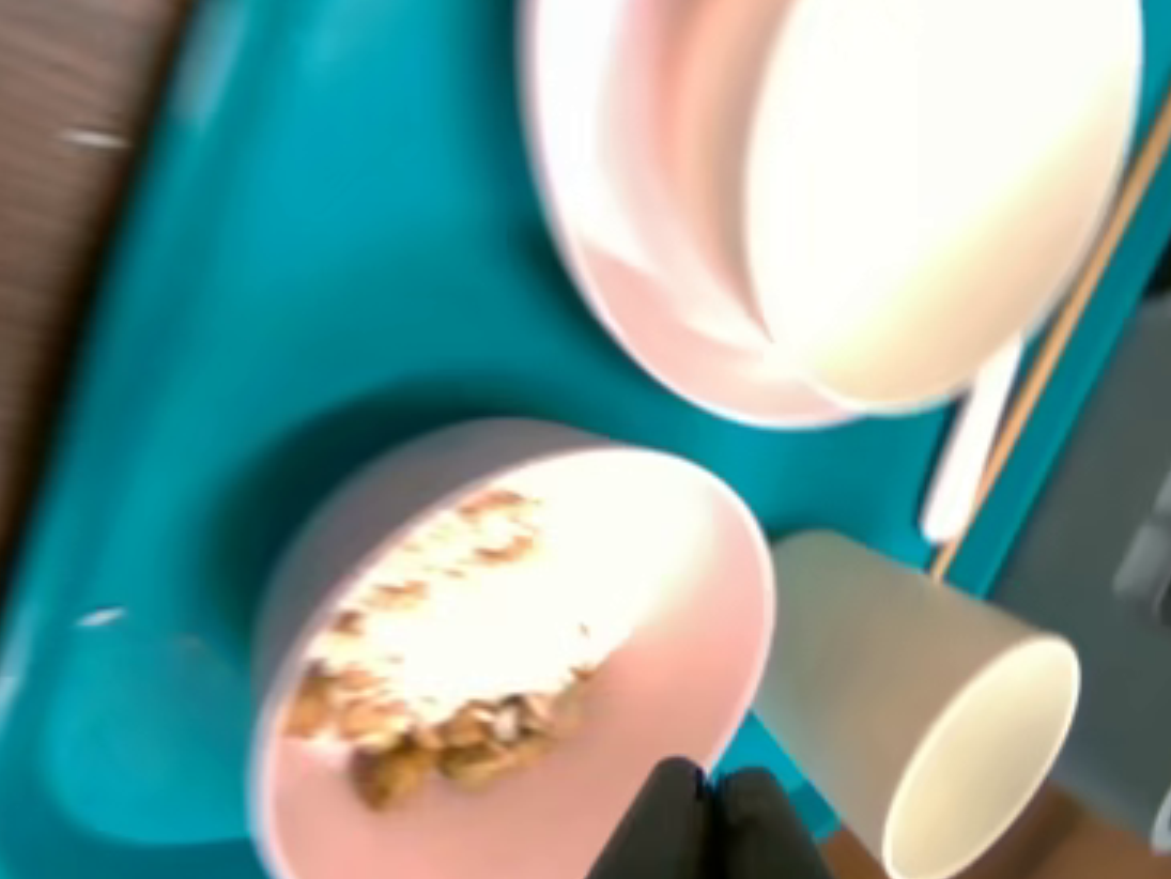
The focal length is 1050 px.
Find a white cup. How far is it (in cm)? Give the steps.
Position in the image: (915, 704)
Edges: (841, 815), (946, 588)
Apparent span = sqrt((946 - 841)^2 + (815 - 588)^2) = 250 px
Physical span ≈ 6.7 cm
Distance from the camera = focal length * physical span / apparent span = 1050 * 6.7 / 250 = 28.1 cm
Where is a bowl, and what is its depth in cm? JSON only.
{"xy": [431, 870], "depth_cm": 24.0}
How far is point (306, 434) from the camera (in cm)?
21.1
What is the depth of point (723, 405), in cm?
24.9
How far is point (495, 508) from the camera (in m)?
0.22
